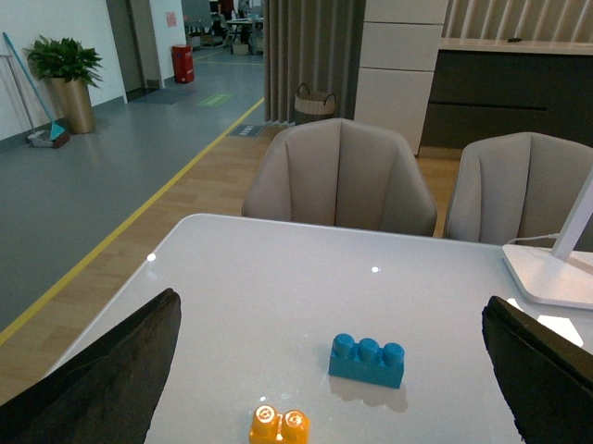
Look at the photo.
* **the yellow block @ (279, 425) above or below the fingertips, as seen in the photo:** Below.
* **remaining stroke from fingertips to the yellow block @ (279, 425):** 15.4 cm.
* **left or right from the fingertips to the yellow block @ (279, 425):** Left.
